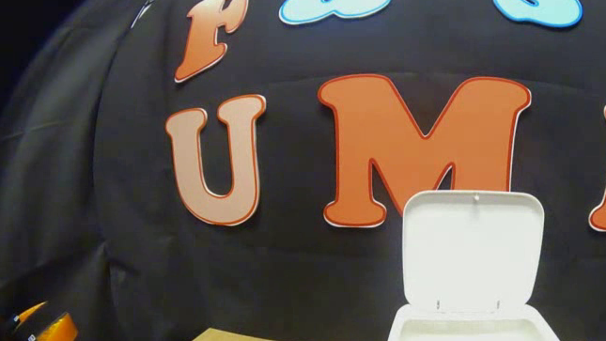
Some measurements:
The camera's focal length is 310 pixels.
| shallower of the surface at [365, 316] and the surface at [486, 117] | the surface at [486, 117] |
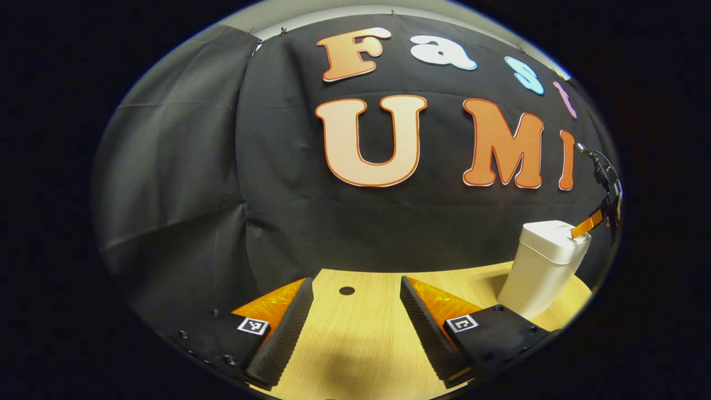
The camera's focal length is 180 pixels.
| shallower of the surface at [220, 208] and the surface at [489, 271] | the surface at [220, 208] |
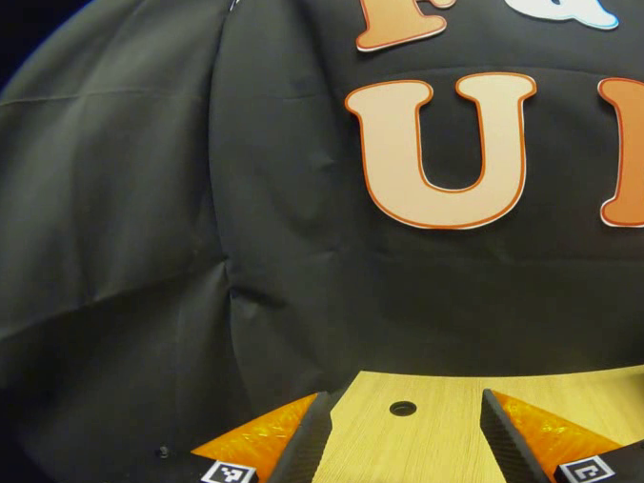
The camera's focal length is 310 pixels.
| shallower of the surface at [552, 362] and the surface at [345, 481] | the surface at [345, 481] |
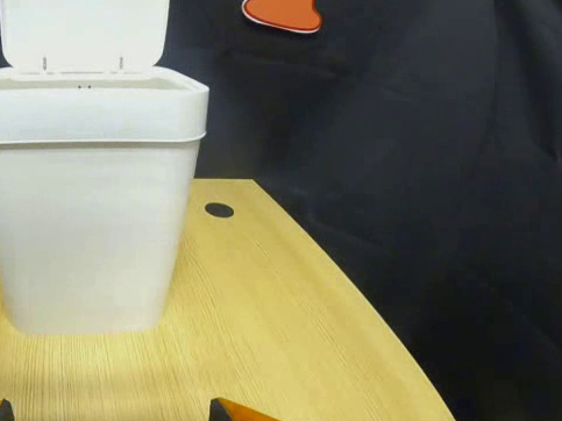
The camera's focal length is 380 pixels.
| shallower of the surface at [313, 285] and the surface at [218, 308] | the surface at [218, 308] |
